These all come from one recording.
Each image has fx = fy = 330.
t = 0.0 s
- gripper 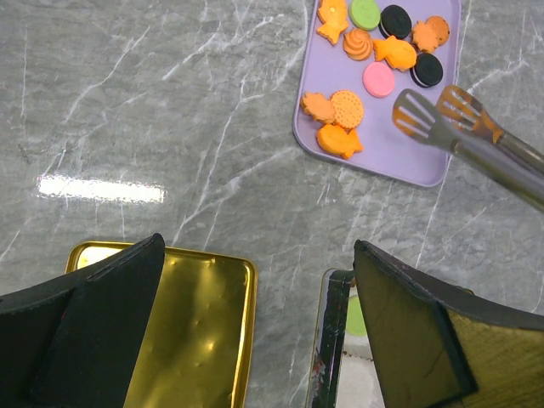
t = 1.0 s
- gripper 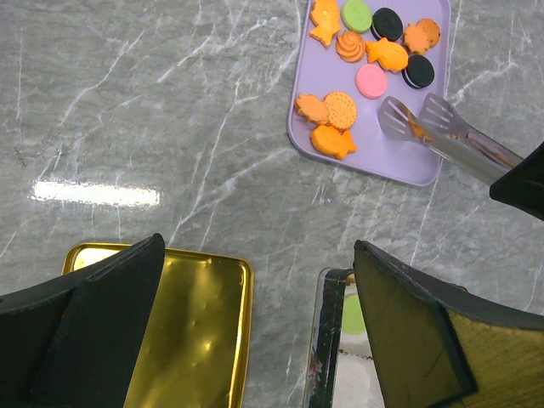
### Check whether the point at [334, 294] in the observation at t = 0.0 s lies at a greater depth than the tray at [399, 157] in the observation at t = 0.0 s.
no

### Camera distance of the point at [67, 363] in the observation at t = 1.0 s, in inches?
around 3.2 inches

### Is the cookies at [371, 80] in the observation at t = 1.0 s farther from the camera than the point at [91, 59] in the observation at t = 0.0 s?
yes

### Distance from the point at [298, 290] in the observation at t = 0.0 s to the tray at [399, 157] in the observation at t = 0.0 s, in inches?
around 8.5 inches

